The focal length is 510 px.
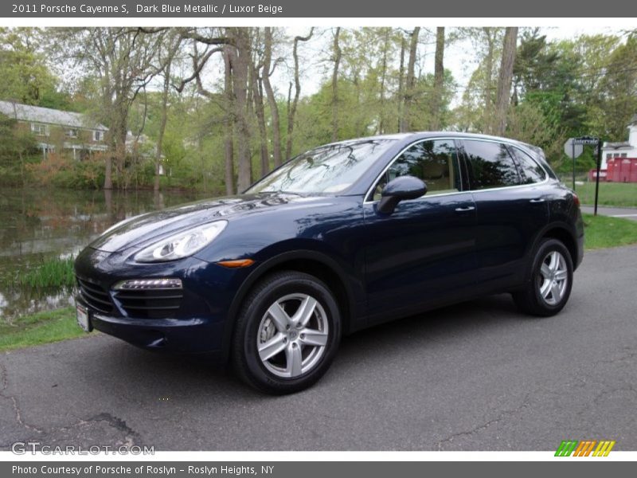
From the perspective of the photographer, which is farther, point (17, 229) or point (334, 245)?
point (17, 229)

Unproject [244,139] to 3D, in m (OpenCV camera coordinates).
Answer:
(-2.54, -3.42, 17.44)

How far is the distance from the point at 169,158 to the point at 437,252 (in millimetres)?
56032

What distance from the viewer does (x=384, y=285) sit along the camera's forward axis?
3.72 m

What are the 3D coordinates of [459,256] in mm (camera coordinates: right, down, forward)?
(1172, 142, 4191)

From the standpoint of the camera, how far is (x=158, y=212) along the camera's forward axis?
3.92 metres

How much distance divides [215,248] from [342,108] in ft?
70.9

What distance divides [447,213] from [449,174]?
43cm

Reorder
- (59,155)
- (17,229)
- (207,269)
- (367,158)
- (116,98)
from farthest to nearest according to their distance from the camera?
(59,155) > (17,229) > (116,98) > (367,158) > (207,269)

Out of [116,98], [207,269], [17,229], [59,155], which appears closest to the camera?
[207,269]

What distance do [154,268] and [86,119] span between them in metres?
12.0

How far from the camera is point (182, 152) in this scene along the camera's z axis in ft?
184

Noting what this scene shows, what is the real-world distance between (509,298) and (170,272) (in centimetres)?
427

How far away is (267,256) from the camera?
3160mm

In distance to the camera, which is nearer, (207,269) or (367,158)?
(207,269)

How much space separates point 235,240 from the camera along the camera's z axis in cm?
310

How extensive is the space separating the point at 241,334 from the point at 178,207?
1344mm

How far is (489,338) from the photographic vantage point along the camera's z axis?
14.6 ft

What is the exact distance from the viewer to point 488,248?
14.5 feet

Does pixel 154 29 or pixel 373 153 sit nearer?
pixel 373 153

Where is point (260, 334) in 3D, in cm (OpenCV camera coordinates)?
(-36, 60, 319)

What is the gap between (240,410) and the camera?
3104 mm

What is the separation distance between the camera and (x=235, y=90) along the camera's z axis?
54.9 ft
